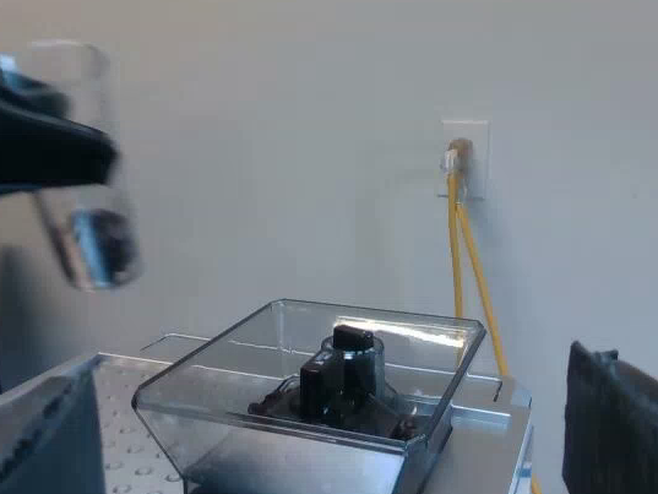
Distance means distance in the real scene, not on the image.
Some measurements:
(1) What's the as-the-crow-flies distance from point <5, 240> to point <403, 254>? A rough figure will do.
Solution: 806mm
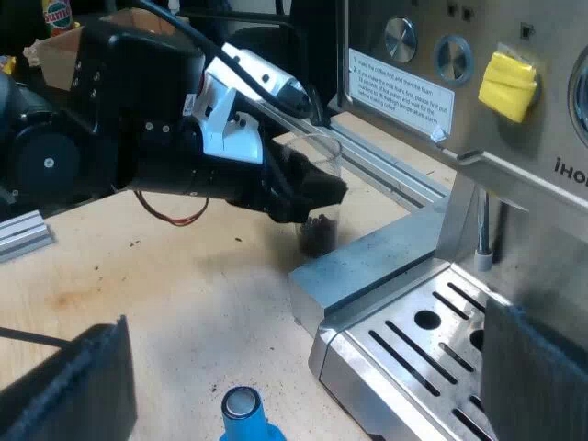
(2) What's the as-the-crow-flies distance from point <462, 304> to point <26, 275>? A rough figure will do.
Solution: 410mm
